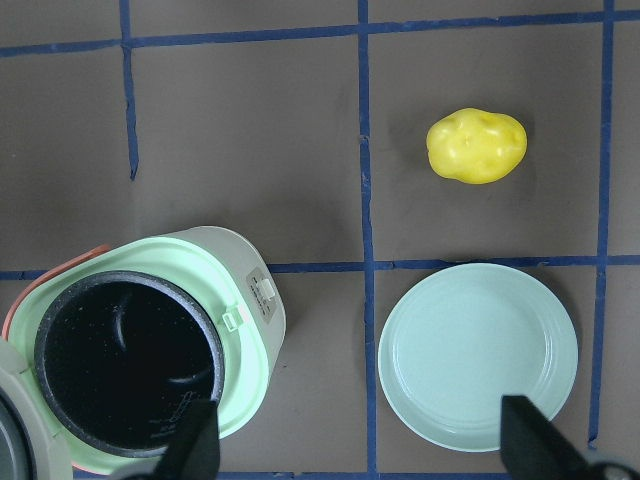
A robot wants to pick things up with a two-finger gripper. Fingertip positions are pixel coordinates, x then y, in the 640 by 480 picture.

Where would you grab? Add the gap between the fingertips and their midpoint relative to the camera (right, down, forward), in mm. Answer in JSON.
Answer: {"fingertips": [[462, 193], [481, 102]], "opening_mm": 90, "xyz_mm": [143, -87, 454]}

